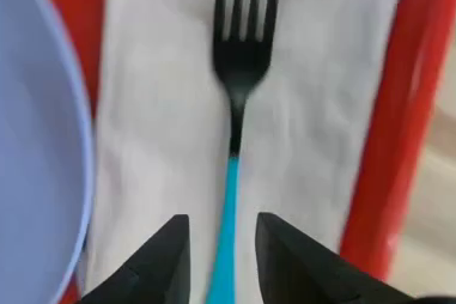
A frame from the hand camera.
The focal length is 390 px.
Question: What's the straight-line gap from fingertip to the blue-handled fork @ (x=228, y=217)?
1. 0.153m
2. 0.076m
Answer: 2.

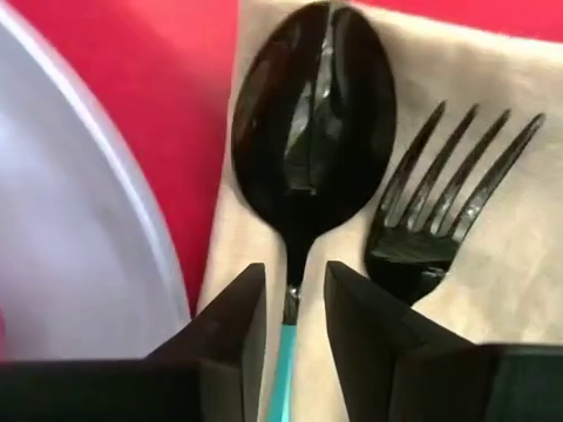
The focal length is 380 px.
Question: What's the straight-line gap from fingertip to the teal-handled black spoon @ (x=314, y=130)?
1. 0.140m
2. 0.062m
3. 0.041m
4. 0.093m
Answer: 3.

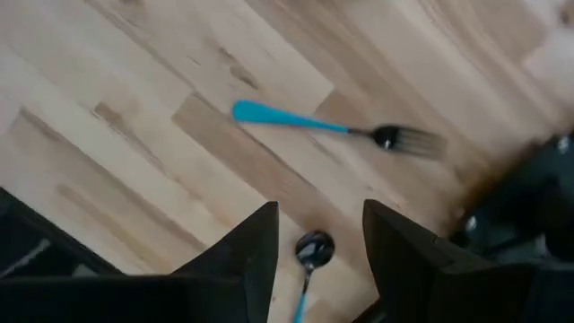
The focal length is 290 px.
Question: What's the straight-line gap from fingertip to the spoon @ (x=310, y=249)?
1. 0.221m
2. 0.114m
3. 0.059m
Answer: 1.

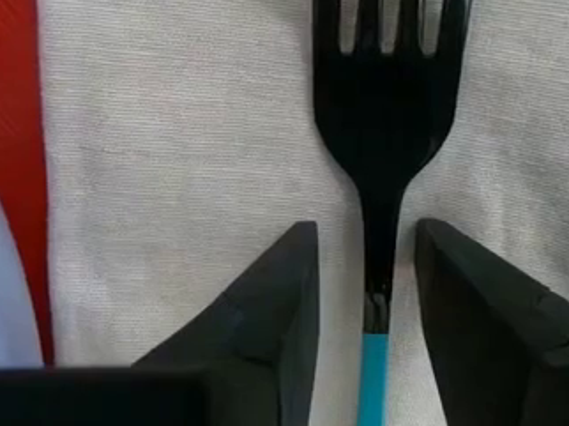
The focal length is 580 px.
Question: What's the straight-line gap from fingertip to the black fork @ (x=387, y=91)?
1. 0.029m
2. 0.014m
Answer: 1.

